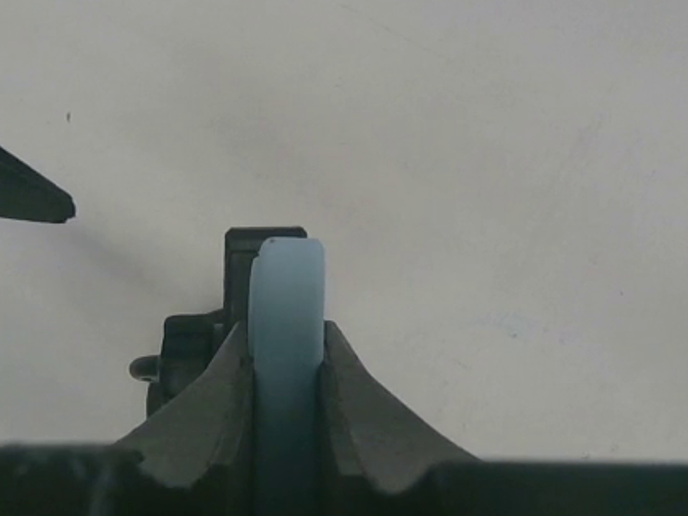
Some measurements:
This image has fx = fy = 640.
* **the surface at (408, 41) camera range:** 17.6 inches
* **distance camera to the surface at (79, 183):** 15.8 inches
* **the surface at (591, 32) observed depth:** 18.1 inches
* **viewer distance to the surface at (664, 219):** 16.6 inches
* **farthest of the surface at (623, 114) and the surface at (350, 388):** the surface at (623, 114)
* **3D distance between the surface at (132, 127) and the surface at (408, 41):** 7.8 inches
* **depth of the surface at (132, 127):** 16.4 inches
